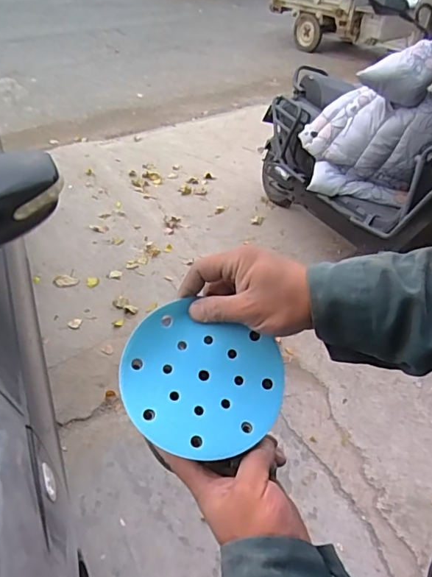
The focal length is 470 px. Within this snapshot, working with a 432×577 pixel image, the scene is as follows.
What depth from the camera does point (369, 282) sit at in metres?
0.39

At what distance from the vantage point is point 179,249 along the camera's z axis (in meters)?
2.58

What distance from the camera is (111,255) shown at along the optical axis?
2.58 meters

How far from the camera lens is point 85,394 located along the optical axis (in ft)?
6.02

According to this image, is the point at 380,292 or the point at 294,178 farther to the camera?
the point at 294,178

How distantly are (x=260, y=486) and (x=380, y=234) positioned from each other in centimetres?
179.5

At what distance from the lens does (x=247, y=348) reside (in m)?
0.44

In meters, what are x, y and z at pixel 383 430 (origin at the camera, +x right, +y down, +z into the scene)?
(0.576, 0.489, 1.636)

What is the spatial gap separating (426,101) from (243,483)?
1.93m

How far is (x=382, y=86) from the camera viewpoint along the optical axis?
1.93 m

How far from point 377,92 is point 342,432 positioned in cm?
139.9

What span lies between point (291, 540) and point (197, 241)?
233.8cm

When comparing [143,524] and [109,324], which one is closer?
[143,524]

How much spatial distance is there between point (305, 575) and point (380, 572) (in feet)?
3.90

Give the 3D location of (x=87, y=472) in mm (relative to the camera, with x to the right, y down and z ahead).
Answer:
(-416, 597, 1542)

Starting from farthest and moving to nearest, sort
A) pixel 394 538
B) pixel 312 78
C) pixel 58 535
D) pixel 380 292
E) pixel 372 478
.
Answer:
1. pixel 312 78
2. pixel 372 478
3. pixel 394 538
4. pixel 58 535
5. pixel 380 292

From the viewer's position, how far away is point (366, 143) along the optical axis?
2102mm

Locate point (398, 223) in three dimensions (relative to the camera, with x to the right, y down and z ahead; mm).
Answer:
(730, -261, 1887)

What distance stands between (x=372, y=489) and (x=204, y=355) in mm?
1301

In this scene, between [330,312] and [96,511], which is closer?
[330,312]

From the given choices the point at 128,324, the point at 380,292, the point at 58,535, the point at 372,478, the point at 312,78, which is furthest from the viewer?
the point at 312,78

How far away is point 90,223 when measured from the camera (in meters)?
2.86

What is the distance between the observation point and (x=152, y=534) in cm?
139.6
